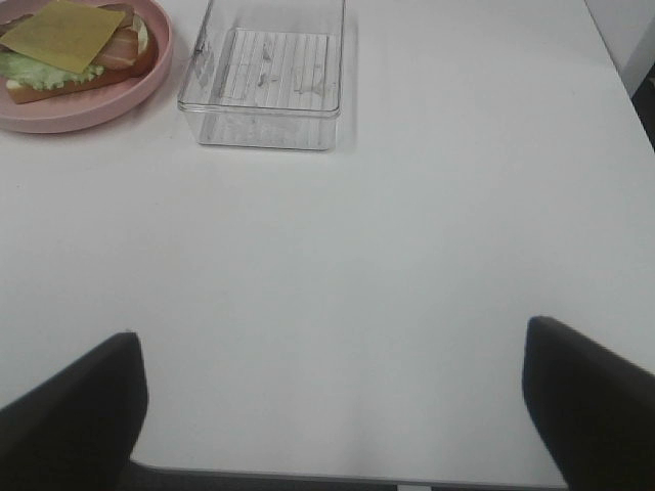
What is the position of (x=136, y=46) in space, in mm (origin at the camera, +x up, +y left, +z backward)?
(171, 180, -487)

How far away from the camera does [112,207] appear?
0.408 m

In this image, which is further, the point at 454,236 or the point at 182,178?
the point at 182,178

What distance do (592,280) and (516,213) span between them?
7.4 cm

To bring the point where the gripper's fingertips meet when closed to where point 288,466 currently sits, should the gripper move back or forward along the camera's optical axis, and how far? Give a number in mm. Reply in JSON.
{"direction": "forward", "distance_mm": 181}

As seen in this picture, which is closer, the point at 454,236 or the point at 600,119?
the point at 454,236

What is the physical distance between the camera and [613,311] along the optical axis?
364 millimetres

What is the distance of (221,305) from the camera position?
360 mm

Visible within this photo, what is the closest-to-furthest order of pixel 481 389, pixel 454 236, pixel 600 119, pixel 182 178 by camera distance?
1. pixel 481 389
2. pixel 454 236
3. pixel 182 178
4. pixel 600 119

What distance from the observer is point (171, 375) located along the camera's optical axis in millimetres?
331

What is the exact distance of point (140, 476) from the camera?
0.977ft

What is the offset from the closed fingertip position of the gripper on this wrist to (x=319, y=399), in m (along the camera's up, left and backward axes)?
(-0.077, 0.005, -0.204)

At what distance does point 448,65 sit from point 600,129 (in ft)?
0.505

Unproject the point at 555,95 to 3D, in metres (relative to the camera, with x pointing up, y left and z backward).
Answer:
(0.127, -0.219, -0.496)

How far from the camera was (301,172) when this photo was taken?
0.433 metres

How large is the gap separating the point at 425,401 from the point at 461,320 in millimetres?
64

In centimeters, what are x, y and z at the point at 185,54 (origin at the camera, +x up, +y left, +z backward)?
(17.5, 14.3, -52.1)

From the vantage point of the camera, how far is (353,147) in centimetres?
45.1

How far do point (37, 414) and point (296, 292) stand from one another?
0.287 meters

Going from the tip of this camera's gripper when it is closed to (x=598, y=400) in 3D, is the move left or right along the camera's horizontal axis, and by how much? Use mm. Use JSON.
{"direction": "right", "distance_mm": 48}

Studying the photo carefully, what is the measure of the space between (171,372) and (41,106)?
0.291 metres

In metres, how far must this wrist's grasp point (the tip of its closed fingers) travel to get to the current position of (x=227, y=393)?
0.227

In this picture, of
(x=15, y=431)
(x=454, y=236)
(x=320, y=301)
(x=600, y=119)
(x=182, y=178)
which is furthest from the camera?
(x=600, y=119)

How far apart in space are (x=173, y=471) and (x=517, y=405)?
8.35 inches

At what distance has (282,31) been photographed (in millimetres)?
550

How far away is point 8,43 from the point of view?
1.546 feet

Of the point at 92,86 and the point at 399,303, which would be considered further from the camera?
the point at 92,86
